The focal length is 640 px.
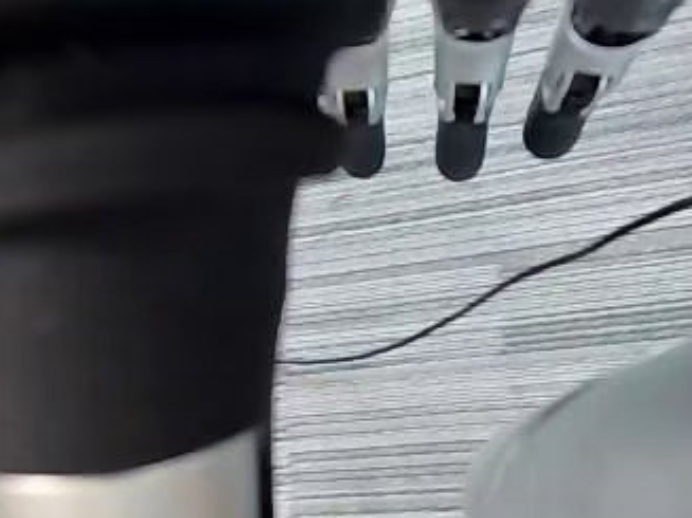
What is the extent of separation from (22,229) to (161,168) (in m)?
0.010

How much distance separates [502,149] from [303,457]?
351mm

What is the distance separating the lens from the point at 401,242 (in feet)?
2.041

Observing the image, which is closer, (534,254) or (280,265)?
(280,265)

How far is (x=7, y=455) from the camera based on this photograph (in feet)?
0.157

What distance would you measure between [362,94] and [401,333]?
44.5 centimetres

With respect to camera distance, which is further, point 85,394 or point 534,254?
point 534,254

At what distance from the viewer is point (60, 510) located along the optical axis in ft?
0.155

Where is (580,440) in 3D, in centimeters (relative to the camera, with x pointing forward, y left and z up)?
(21.4, -8.1, -6.3)

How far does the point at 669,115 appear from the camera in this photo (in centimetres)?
59.3

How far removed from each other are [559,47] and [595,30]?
0.022 meters

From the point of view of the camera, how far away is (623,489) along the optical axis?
170 mm

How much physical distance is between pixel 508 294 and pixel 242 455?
21.79 inches

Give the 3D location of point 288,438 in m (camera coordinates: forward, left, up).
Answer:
(0.596, 0.055, -0.173)

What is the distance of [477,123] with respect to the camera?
0.724ft

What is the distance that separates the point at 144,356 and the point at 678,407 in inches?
6.36

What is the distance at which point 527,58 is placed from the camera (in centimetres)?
64.0

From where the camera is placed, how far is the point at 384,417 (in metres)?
0.580

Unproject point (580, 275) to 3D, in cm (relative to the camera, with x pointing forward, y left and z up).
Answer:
(57.4, -21.2, -1.6)

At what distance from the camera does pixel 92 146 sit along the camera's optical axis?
44 mm

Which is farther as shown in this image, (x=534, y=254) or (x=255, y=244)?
(x=534, y=254)
